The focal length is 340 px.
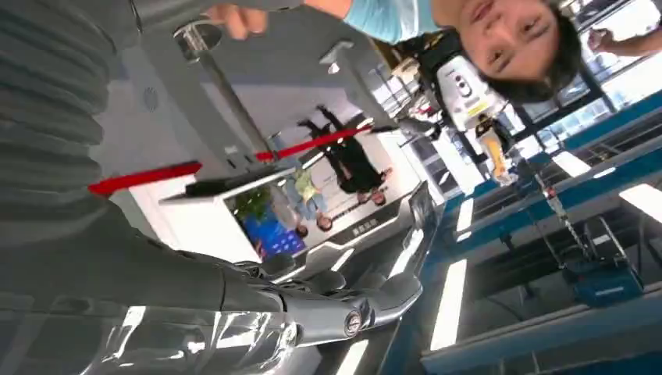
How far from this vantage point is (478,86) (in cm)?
193.7

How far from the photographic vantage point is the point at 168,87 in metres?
1.337

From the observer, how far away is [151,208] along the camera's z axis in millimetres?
3129

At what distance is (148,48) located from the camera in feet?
4.534

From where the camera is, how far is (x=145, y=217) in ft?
10.071

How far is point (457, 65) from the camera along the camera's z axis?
1953 millimetres
